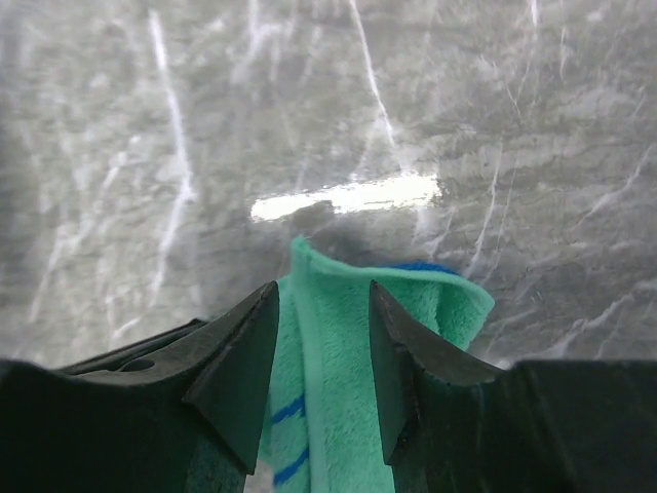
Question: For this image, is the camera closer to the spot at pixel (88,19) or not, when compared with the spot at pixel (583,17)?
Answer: no

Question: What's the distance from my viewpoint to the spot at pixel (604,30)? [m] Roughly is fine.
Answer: 0.14 m, roughly.

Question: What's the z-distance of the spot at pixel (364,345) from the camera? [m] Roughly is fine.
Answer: It's 0.18 m away.

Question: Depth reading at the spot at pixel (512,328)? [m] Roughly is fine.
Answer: About 0.16 m.

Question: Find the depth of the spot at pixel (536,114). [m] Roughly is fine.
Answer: Estimated at 0.15 m.

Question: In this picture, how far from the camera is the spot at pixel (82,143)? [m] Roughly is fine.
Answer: 0.25 m, roughly.

